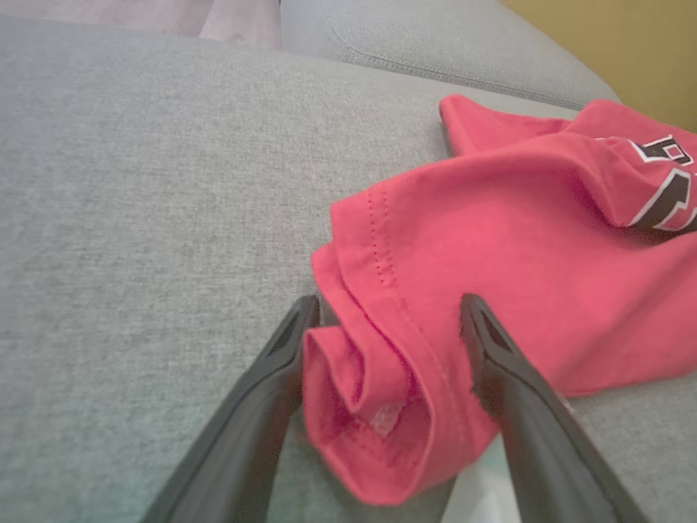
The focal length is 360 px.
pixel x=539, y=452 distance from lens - 2.3 inches
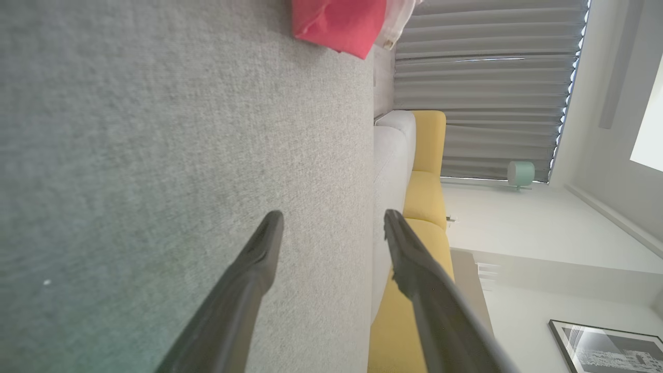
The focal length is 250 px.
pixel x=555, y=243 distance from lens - 76.7 inches
